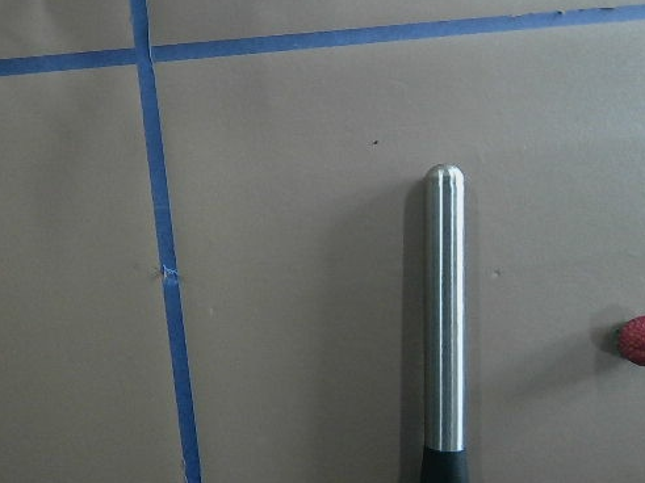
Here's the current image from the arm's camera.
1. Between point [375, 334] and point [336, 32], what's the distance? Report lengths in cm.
Estimated: 19.1 cm.
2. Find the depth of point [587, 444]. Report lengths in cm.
I'd say 41.5 cm.
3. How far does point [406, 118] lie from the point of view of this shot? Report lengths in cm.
It's about 38.6 cm away.
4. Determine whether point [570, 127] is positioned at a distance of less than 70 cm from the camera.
Yes
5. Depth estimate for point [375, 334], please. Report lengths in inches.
Depth: 15.4 in.
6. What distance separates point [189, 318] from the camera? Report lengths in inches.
Close to 14.7 in.
